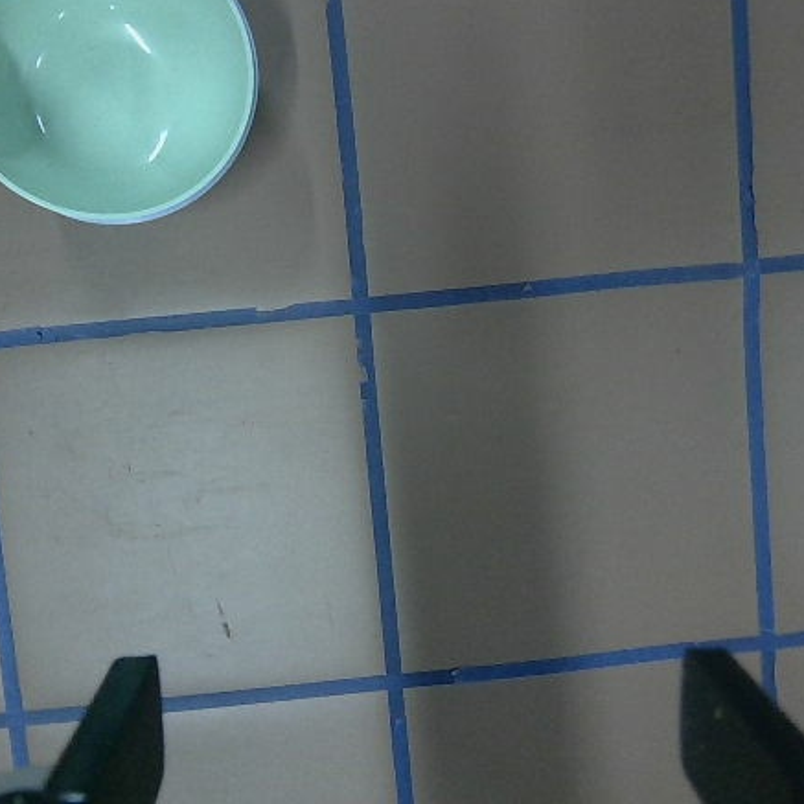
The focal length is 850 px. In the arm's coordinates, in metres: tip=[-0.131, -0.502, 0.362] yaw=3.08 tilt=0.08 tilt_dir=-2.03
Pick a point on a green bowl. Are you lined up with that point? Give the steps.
Green bowl: at (100, 63)
Where the gripper would land: (356, 433)
Error right in the image ≈ -0.144 m
Error up in the image ≈ 0.221 m
Image right, in the arm's axes = (cos(yaw), sin(yaw)) = (cos(3.08), sin(3.08)) = (-0.998, 0.062)
Image up, in the arm's axes = (-sin(yaw), cos(yaw)) = (-0.062, -0.998)
Move = error right × image right + error up × image up = -0.144 × (-0.998, 0.062) + 0.221 × (-0.062, -0.998) = (0.130, -0.229) m
Target = tip + move = (-0.131, -0.502) + (0.130, -0.229) = (-0.001, -0.731) m
Length of the move = √(0.130² + (-0.229)²) = 0.263 m
Lined up (within 0.02 m)? 0.263 ≥ 0.02, so no
